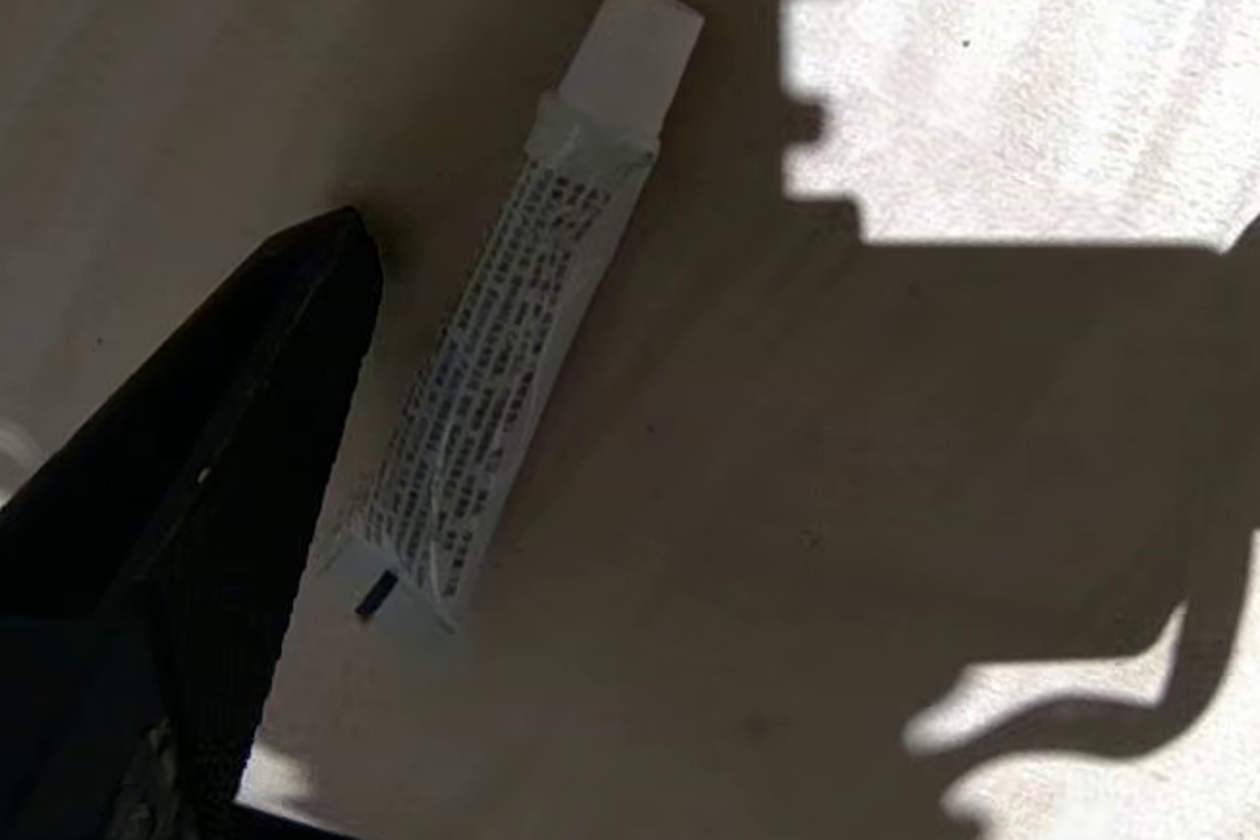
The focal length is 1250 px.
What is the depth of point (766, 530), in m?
0.14
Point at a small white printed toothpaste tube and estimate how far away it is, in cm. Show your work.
Pixel: (423, 526)
Endpoints: (465, 285), (573, 331)
Size in pixels = √((573 − 465)² + (331 − 285)²) = 117 px
Physical size ≈ 1.2 cm
Distance from the camera = focal length × physical size ÷ size in pixels = 1250 × 1.2 ÷ 117 = 12.8 cm
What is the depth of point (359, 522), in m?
0.14
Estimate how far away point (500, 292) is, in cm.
12.5
